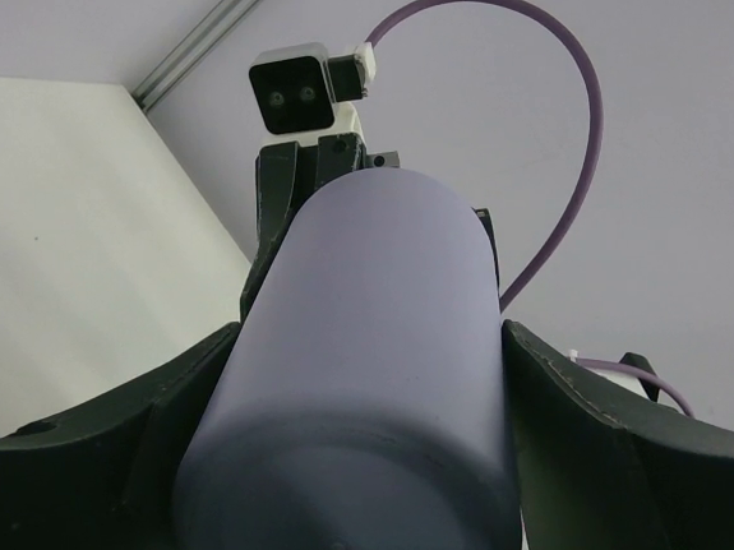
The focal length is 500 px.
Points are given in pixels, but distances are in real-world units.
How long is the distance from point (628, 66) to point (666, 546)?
71.5 cm

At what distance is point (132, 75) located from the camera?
0.755 metres

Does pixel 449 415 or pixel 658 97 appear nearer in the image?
pixel 449 415

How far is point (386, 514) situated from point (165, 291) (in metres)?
0.590

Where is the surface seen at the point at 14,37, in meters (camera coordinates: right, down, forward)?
(-0.382, -0.258, 0.534)

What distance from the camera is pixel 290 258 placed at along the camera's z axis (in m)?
0.132

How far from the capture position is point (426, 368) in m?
0.092

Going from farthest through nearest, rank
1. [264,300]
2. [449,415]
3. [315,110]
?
[315,110] > [264,300] > [449,415]

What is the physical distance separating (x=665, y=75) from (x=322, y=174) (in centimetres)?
59.4

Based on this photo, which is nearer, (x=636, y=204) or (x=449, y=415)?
(x=449, y=415)

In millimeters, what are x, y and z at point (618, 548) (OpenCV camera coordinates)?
(37, 40, 72)

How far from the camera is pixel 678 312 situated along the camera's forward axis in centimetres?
70.7

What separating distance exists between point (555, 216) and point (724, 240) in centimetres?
21.9

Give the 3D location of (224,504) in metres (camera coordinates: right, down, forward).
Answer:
(-0.025, 0.040, 0.087)

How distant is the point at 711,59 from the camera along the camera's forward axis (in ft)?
1.998

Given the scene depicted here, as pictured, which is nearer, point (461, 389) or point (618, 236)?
point (461, 389)

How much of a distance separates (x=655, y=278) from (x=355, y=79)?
60.9cm

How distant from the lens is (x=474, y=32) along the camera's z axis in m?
0.673

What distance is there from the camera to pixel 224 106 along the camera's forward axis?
79.3 centimetres

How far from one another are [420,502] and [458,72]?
69.9 cm

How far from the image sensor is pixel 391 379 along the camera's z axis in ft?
0.286

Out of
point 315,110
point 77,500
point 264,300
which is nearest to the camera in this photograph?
point 77,500

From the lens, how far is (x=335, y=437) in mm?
82
